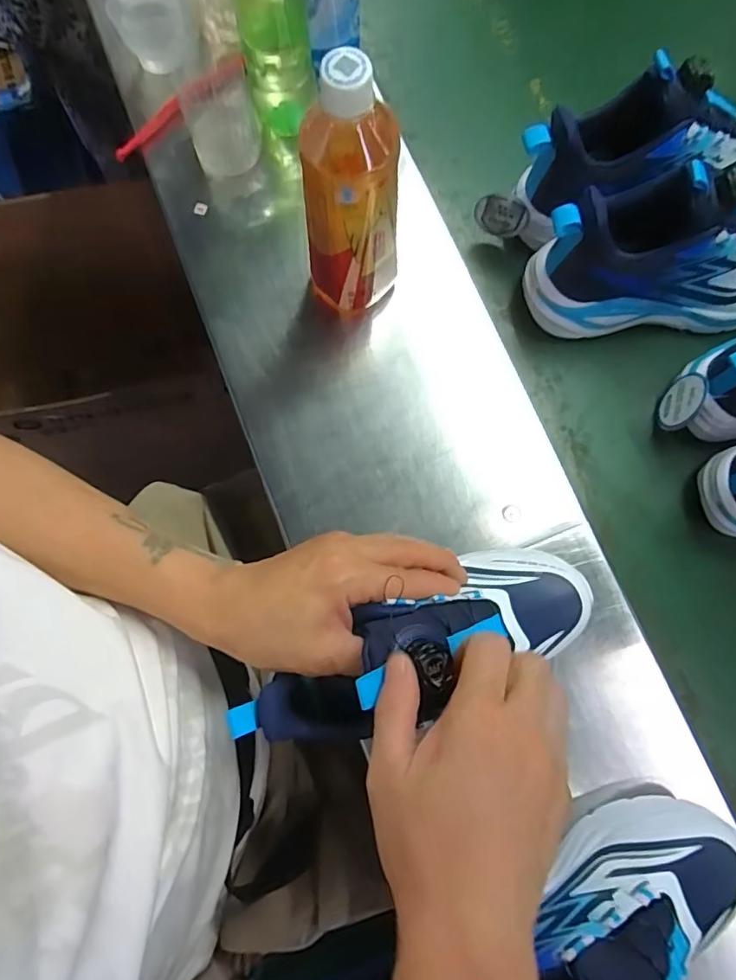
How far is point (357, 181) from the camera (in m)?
0.348
